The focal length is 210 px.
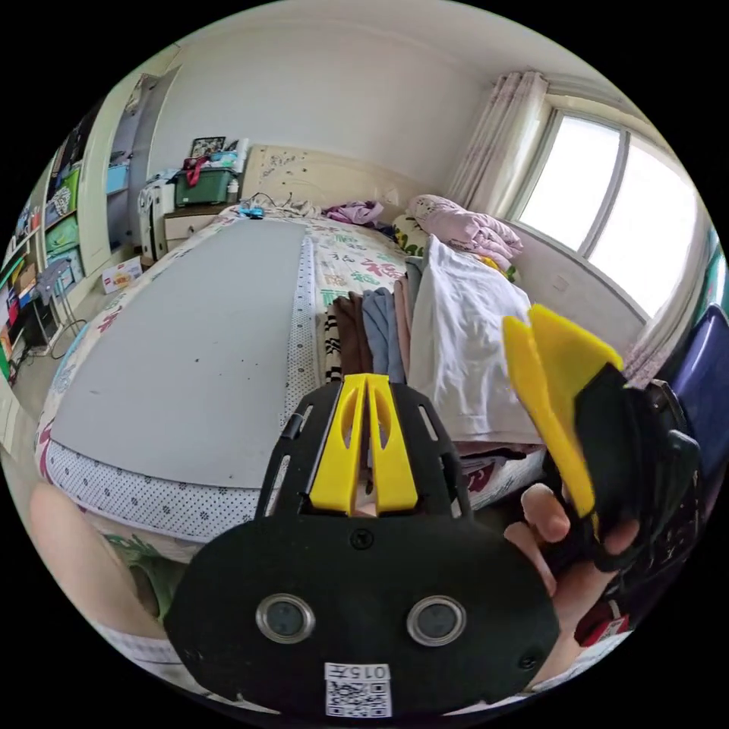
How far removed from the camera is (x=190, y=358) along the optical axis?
1.127 feet

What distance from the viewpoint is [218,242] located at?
0.812m

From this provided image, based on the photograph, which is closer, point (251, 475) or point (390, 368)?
point (251, 475)

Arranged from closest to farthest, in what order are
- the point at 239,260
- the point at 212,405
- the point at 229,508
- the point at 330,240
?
1. the point at 229,508
2. the point at 212,405
3. the point at 239,260
4. the point at 330,240

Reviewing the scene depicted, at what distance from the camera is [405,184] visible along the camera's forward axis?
2077 millimetres

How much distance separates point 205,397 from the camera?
30.4cm

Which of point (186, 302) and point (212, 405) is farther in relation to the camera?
point (186, 302)

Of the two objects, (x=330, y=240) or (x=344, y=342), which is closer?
(x=344, y=342)

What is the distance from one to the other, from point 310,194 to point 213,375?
2.552m

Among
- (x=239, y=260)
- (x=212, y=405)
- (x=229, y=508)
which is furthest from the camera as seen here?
(x=239, y=260)

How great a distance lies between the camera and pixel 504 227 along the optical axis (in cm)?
114.5

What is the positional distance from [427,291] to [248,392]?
1.222ft

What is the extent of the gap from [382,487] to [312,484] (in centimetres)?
2.4

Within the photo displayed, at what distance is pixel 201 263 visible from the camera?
619 millimetres

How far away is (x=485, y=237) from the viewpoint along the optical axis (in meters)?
1.137

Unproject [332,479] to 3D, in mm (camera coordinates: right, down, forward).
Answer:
(-12, 37, 68)

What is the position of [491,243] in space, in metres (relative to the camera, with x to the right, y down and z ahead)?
(0.853, -0.886, 1.167)

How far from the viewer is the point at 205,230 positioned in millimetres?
985

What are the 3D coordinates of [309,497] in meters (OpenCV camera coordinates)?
(-0.020, 0.042, 0.062)

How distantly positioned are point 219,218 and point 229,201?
71.6 centimetres

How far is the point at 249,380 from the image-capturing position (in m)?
0.359

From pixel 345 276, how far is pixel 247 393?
0.675m

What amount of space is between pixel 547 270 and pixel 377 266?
4.701ft
